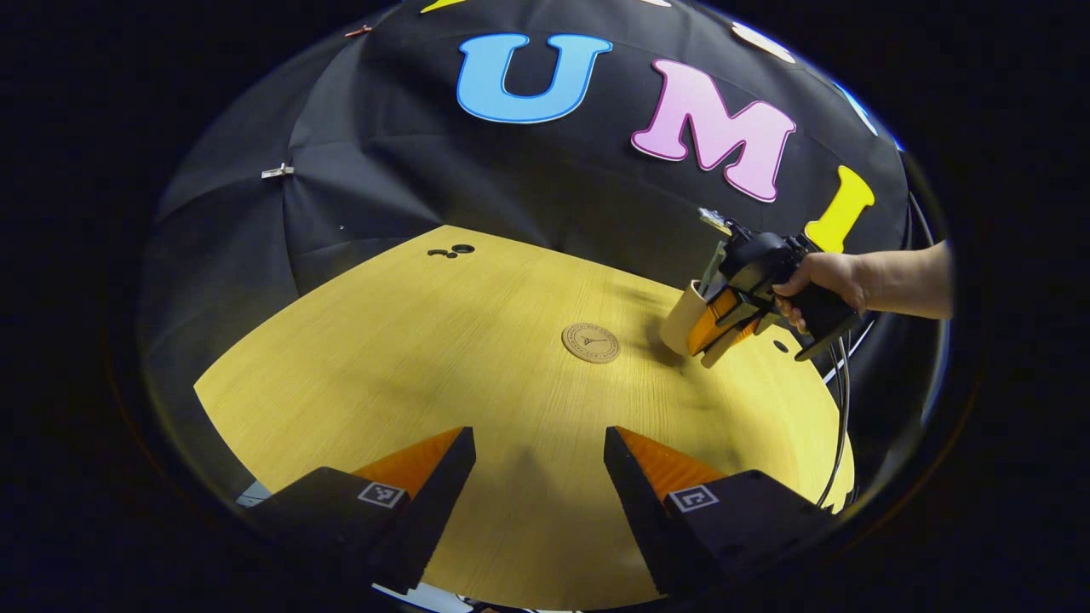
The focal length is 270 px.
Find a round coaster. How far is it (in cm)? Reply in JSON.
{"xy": [588, 339], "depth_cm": 40.4}
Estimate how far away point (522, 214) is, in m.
0.621
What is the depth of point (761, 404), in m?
0.321
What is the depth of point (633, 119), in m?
0.390
